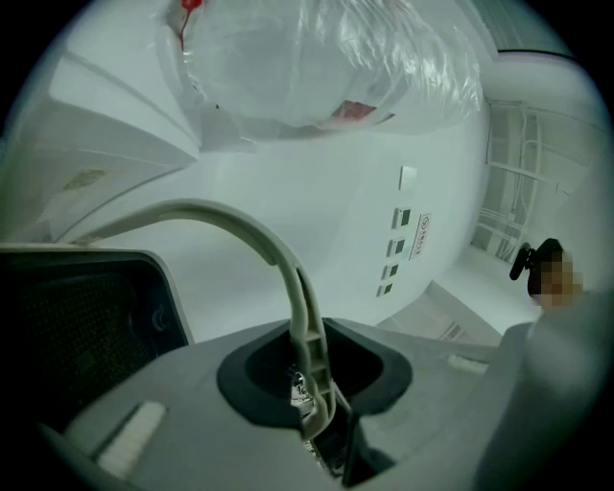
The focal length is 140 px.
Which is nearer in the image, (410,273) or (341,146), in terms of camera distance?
(341,146)

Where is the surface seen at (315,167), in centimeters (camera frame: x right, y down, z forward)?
(1.6, -17.9, 31.2)

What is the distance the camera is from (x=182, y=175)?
21.9 cm

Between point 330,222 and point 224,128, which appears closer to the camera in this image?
point 224,128

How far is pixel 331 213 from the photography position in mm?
378

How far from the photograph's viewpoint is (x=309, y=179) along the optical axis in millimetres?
320

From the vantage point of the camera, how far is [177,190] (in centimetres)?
22.5

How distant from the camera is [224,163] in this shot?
24.3 cm

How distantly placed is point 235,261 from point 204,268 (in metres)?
0.082

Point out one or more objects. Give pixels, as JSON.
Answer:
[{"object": "handle", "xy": [252, 227]}]

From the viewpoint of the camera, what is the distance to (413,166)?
1.335 ft

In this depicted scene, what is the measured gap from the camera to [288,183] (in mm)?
308

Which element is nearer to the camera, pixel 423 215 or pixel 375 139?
pixel 375 139

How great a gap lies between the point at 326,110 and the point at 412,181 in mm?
449

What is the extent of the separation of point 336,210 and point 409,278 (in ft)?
2.162

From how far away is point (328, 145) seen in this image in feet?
0.979

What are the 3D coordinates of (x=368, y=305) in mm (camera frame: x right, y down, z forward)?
(299, 303, 655)

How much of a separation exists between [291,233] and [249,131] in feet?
0.804
